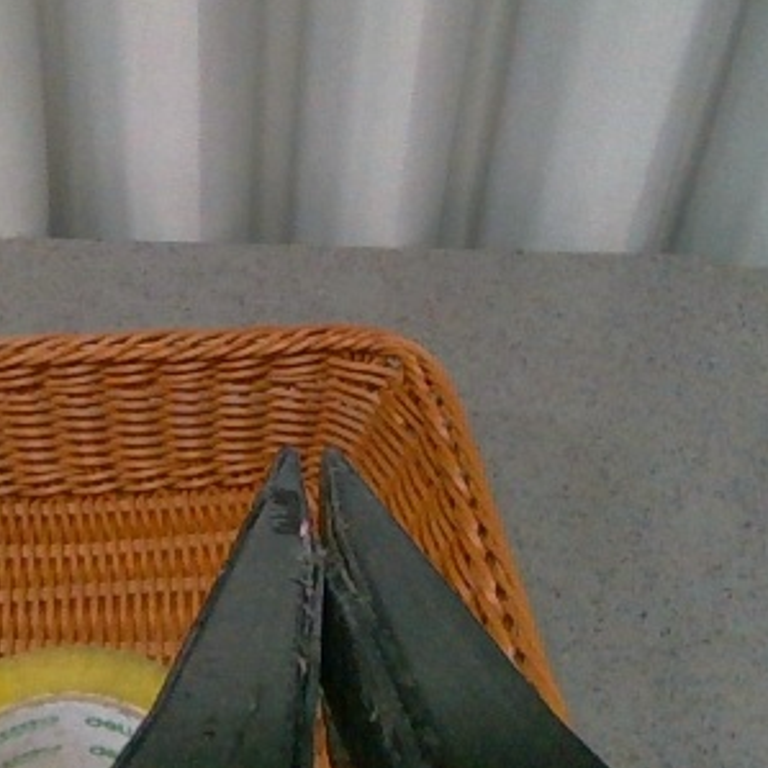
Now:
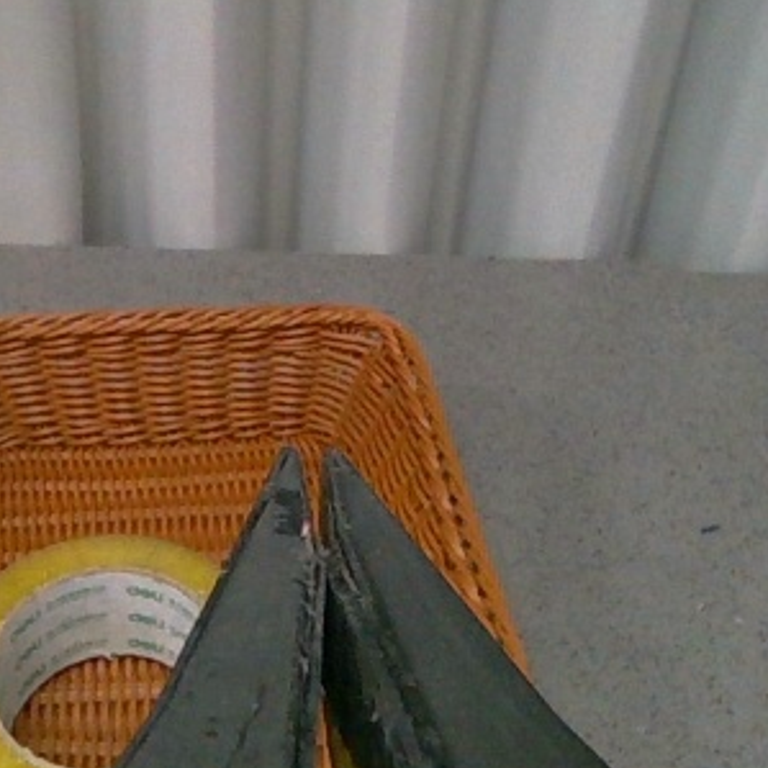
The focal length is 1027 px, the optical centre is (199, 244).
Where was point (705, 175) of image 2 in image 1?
[763, 158]
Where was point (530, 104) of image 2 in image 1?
[566, 75]
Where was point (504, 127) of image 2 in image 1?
[535, 102]
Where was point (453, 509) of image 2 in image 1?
[503, 607]
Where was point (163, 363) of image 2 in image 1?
[137, 397]
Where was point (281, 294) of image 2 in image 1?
[277, 297]
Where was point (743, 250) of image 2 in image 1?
out of view
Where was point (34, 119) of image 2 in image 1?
out of view
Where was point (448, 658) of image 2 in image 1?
on the gripper
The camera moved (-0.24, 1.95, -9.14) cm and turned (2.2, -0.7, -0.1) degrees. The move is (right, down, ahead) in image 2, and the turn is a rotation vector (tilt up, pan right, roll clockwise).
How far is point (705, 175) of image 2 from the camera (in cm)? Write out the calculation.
Match in image 1: (763, 158)
Lens distortion: small
With the camera's turn undone = (763, 158) rotated by (-2.2, 0.7, 0.1) degrees = (778, 198)
Disparity in x = 778 − 705 = 73 px
Pixels from centre = 778 − 199 = 579 px
Depth = (focal length × move right − pixels from centre × move ahead) / disparity = (1027 × (-0.24) − 579 × (-9.14)) / 73 = (-246.48 − (-5292.06)) / 73 = 5045.58 / 73 = 69.1 cm
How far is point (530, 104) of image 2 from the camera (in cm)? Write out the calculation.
Match in image 1: (566, 75)
Lens distortion: small
With the camera's turn undone = (566, 75) rotated by (-2.2, 0.7, 0.1) degrees = (578, 115)
Disparity in x = 578 − 530 = 48 px
Pixels from centre = 578 − 199 = 379 px
Depth = (focal length × move right − pixels from centre × move ahead) / disparity = (1027 × (-0.24) − 379 × (-9.14)) / 48 = (-246.48 − (-3464.06)) / 48 = 3217.58 / 48 = 67.0 cm
